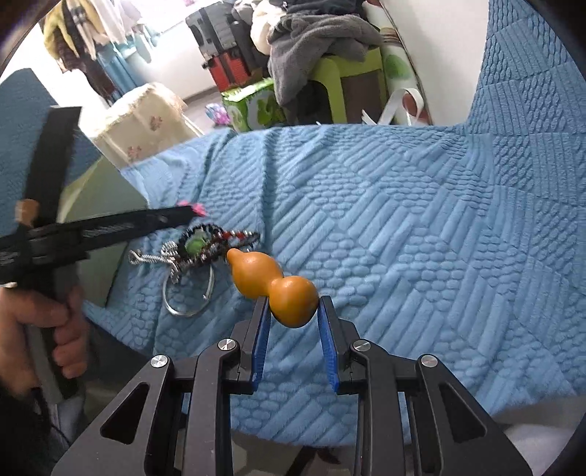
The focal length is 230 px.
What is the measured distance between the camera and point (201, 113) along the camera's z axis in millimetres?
1516

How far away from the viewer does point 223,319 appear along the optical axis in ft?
0.57

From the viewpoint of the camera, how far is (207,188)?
26.0 centimetres

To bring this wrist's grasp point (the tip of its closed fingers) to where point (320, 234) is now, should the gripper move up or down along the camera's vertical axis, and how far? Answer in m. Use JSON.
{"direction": "up", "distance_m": 0.045}

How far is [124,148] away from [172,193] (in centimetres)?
41.3

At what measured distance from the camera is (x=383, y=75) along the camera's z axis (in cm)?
48.5

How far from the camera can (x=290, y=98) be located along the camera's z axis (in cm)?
52.1

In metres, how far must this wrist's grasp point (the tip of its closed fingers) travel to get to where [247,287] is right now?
0.03

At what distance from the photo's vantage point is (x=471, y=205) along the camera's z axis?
0.17 m

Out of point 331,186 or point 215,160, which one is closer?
point 331,186

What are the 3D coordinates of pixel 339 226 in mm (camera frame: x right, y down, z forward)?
(43, -16, 198)

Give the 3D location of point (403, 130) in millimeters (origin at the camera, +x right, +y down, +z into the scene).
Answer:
(153, -156, 250)

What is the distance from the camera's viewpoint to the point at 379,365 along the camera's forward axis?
0.06m

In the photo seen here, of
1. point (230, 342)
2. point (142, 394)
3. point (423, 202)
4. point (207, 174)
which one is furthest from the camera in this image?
point (207, 174)

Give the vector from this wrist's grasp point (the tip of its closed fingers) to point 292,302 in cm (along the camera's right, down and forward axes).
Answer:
(0.0, -0.8, -2.2)

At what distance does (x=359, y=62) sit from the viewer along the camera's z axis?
0.40 m

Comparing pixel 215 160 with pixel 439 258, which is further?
pixel 215 160

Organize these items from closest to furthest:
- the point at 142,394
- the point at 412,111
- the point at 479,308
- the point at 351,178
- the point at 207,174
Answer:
the point at 142,394 < the point at 479,308 < the point at 351,178 < the point at 207,174 < the point at 412,111

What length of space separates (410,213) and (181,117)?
2.716 feet

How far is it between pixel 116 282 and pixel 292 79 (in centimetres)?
57.4

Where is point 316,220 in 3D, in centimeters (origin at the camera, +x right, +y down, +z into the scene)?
(2.3, -2.2, 20.5)

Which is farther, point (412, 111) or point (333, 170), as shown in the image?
point (412, 111)

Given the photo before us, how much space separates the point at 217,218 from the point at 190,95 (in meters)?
2.39

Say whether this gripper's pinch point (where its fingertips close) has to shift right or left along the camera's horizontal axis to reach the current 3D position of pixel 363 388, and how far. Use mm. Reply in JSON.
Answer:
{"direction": "right", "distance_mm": 23}

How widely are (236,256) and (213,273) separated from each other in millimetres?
63

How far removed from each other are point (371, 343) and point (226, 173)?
10.23 inches

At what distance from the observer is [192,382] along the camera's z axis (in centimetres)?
5.9
